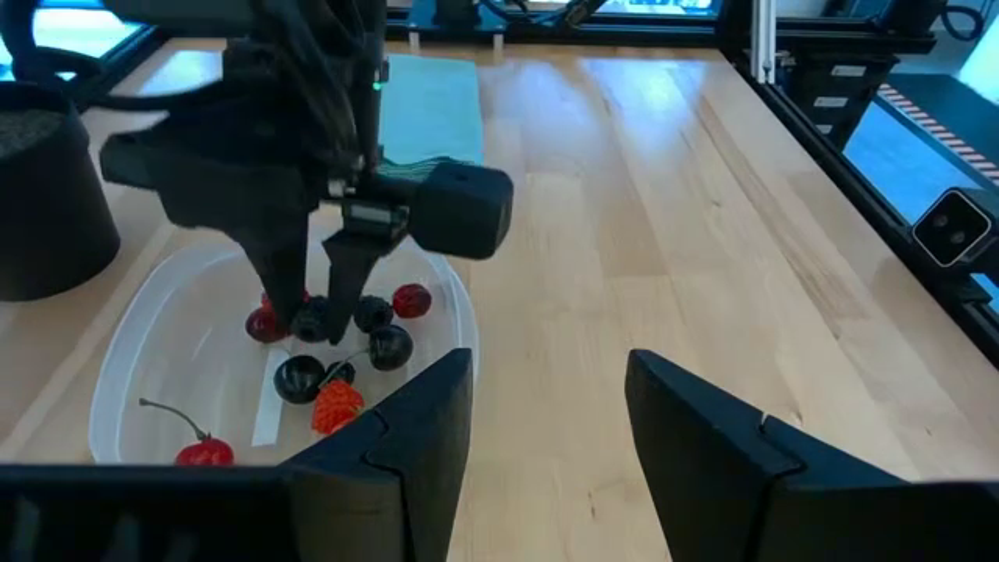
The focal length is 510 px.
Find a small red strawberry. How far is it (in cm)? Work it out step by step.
Location: (337, 406)
Edge pixels: (312, 428), (352, 388)
Size in pixels = sqrt((352 - 312)^2 + (428 - 388)^2) = 57 px
Physical size ≈ 2.7 cm
Depth = focal length * physical size / size in pixels = 510 * 2.7 / 57 = 24.2 cm
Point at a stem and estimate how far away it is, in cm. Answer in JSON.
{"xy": [203, 436], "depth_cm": 24.8}
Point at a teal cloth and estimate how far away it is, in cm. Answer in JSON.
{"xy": [431, 114], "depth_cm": 48.0}
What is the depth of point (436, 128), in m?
0.461
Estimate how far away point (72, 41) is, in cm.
56.6
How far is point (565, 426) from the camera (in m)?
0.269
